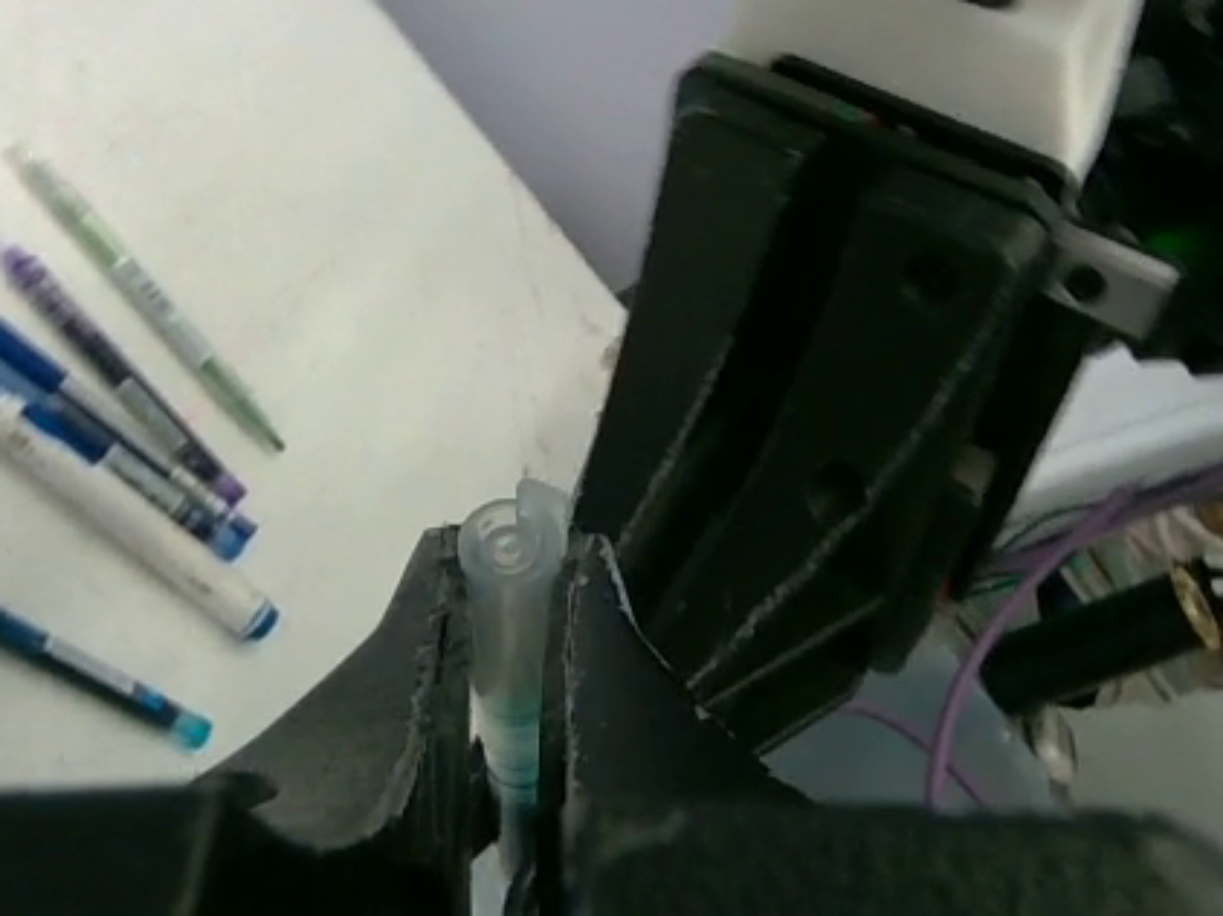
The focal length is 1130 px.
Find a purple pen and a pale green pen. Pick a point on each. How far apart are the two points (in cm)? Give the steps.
Purple pen: pixel (27, 273), depth: about 38.0 cm
Pale green pen: pixel (68, 204), depth: about 41.0 cm
Offset in the image plane: about 2.8 cm
Depth offset = 41.0 - 38.0 = 3.0 cm
Distance = sqrt(offset in the image plane^2 + depth offset^2) = sqrt(2.8^2 + 3.0^2) = 4.1 cm
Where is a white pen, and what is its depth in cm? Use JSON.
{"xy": [73, 479], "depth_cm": 35.2}
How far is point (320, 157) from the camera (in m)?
0.558
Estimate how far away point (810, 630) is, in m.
0.183
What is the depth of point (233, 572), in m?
0.385
